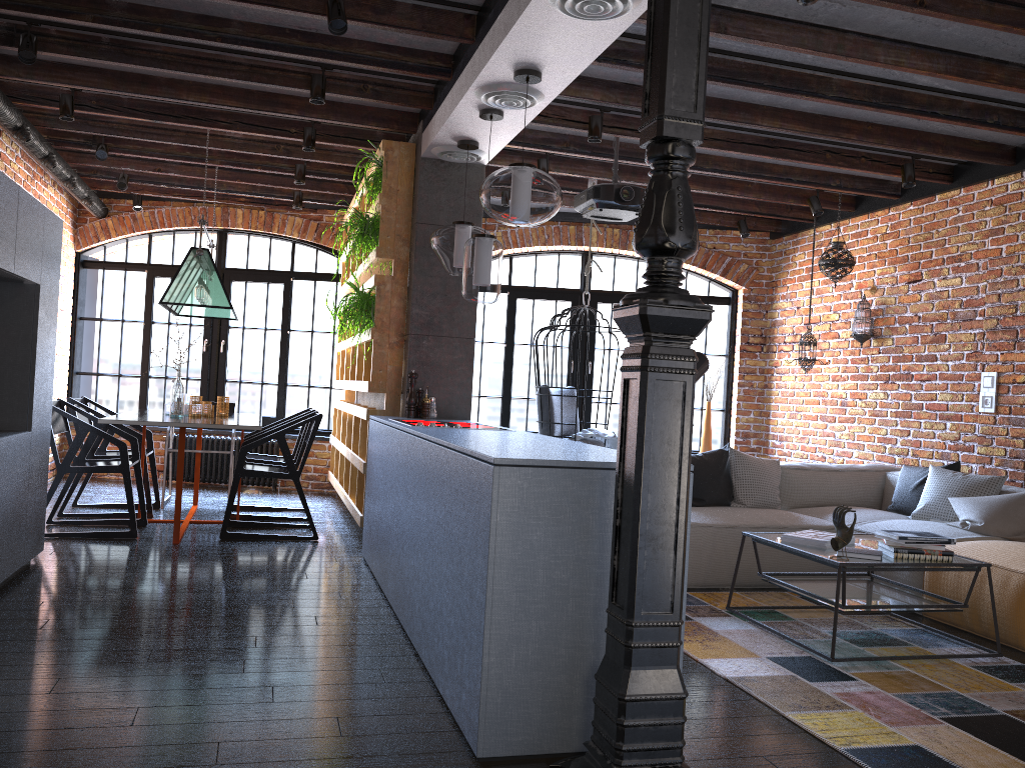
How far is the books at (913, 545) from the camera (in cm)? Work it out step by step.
Endpoints: (884, 544), (945, 546)
Actual size ≈ 27.0 cm
Size in the image = √((945 - 884)² + (546 - 544)²) = 61 px
Focal length ≈ 890 px
Distance = focal length × actual size / size in the image = 890 × 27.0 / 61 = 393.9 cm
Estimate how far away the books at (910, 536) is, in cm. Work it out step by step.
Endpoints: (878, 535), (954, 539)
Actual size ≈ 33.8 cm
Size in the image = √((954 - 878)² + (539 - 535)²) = 76 px
Distance = focal length × actual size / size in the image = 890 × 33.8 / 76 = 395.8 cm
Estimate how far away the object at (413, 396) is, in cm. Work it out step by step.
Endpoints: (415, 370), (409, 417)
Actual size ≈ 28.0 cm
Size in the image = √((415 - 409)² + (417 - 370)²) = 47 px
Distance = focal length × actual size / size in the image = 890 × 28.0 / 47 = 530.2 cm
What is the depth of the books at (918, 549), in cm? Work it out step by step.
Endpoints: (883, 544), (953, 553)
Actual size ≈ 31.0 cm
Size in the image = √((953 - 883)² + (553 - 544)²) = 71 px
Distance = focal length × actual size / size in the image = 890 × 31.0 / 71 = 388.6 cm
